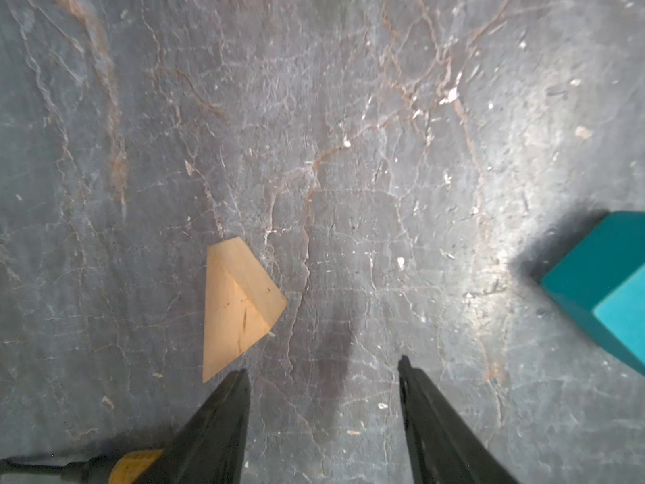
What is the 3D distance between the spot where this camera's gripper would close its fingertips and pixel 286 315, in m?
0.05

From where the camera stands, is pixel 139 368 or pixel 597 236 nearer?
pixel 597 236

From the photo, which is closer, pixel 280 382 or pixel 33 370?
pixel 280 382

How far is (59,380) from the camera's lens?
166 millimetres

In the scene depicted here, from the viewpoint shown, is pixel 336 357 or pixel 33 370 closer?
pixel 336 357

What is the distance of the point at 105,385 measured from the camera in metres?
0.16

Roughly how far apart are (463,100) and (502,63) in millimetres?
19

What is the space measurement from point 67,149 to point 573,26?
24.2cm

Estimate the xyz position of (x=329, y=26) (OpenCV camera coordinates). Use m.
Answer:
(0.003, -0.089, 0.117)

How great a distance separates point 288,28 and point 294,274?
10.7 centimetres

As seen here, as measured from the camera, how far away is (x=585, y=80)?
0.11 m

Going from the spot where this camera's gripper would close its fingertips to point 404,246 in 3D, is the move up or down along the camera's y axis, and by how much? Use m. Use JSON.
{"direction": "up", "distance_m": 0.046}

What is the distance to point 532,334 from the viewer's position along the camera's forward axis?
127 mm

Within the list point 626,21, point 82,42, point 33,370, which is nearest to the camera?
point 626,21

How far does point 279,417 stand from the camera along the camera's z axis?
0.494 feet

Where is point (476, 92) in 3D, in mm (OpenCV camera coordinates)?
(66, -60, 114)

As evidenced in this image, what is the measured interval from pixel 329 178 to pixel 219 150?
56 mm

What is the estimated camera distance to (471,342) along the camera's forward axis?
13.1 cm

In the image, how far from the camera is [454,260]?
0.13 meters

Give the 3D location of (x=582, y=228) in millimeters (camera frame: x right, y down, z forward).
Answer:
(112, -6, 117)

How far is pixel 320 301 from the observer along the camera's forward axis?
0.14 m

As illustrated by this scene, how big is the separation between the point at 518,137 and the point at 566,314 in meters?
0.08

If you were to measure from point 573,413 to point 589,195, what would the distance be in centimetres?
9.5

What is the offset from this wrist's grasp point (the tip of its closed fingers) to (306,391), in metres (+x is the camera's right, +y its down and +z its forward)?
(-0.008, 0.026, 0.050)

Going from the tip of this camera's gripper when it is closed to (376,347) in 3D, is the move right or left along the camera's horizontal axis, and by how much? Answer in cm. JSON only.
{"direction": "right", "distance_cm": 2.7}

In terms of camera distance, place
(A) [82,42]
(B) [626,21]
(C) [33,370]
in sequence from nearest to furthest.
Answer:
(B) [626,21]
(A) [82,42]
(C) [33,370]

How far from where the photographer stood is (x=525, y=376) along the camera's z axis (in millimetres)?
130
